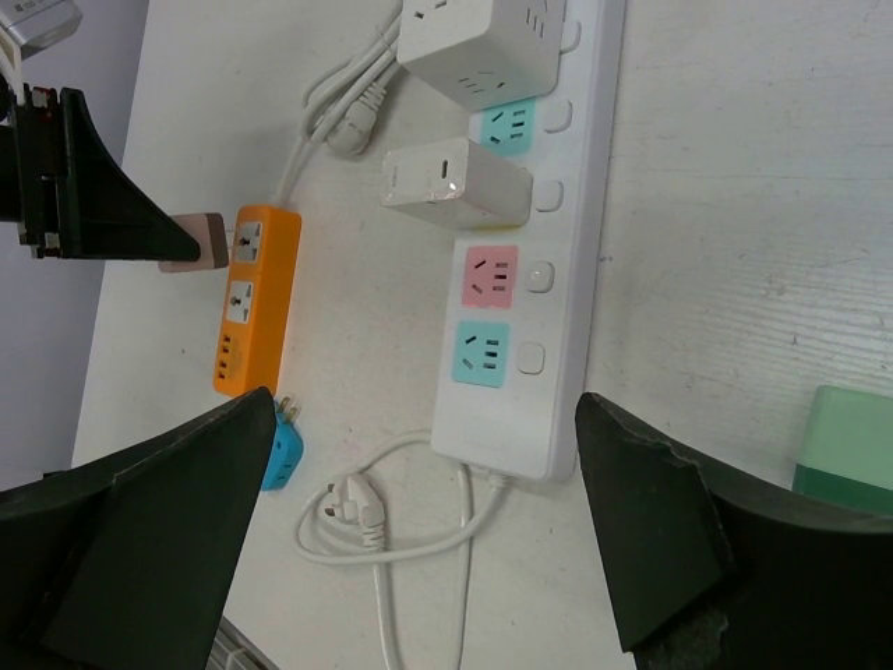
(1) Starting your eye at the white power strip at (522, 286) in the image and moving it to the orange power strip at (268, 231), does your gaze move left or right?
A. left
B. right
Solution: A.
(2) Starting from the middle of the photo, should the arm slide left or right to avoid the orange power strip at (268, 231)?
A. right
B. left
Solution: A.
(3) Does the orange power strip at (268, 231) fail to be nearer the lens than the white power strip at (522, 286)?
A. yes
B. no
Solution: A.
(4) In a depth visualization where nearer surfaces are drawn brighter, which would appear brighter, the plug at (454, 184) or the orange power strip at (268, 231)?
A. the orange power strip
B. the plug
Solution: B.
